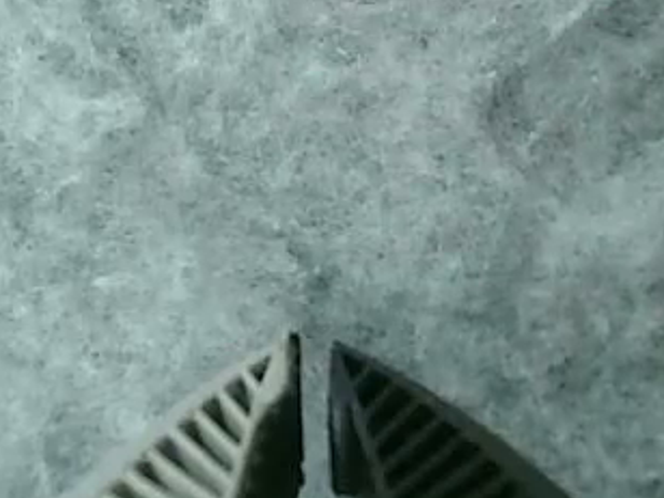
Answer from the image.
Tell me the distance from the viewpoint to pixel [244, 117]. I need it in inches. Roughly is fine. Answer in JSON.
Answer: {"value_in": 6}
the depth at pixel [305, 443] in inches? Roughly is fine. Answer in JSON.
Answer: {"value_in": 6}
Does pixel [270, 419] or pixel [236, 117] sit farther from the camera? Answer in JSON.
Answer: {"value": "pixel [236, 117]"}
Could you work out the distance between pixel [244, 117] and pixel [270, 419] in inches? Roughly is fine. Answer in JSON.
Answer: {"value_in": 2}
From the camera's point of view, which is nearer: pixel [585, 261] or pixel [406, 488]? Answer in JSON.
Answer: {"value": "pixel [406, 488]"}
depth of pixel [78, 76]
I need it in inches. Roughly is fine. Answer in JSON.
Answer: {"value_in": 6}
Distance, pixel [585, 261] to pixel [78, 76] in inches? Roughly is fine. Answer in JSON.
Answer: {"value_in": 3}
